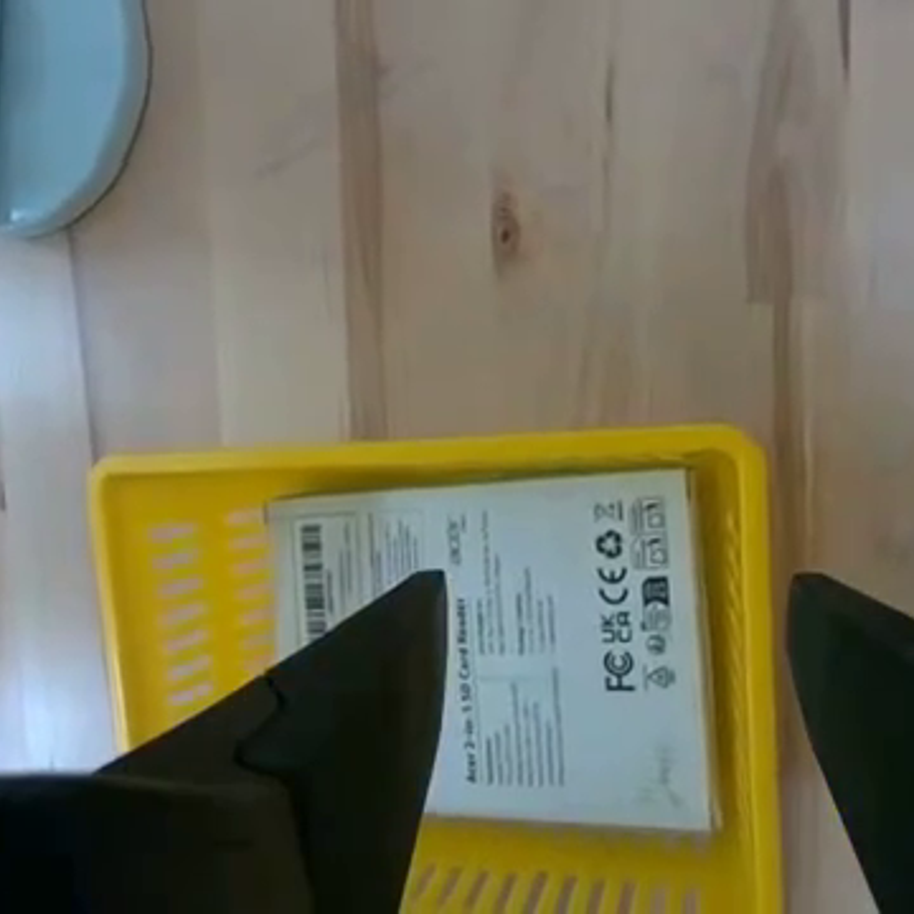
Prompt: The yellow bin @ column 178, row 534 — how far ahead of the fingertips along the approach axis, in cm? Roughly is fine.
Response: around 9 cm

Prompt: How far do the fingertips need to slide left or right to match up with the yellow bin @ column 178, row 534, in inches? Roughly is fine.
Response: 4 in to the left

